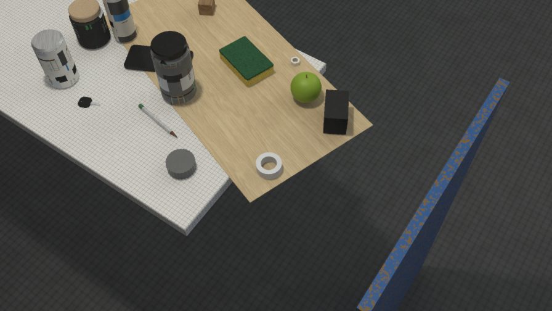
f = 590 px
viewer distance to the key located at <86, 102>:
1.29 m.
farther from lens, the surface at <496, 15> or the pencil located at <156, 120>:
The surface at <496, 15>.
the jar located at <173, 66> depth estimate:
1.18 m.
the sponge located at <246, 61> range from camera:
1.31 m.
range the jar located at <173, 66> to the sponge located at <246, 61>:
0.19 m.
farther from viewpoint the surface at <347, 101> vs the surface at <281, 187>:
The surface at <281, 187>.
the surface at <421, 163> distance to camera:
2.01 m.
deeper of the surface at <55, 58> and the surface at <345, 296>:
The surface at <345, 296>.
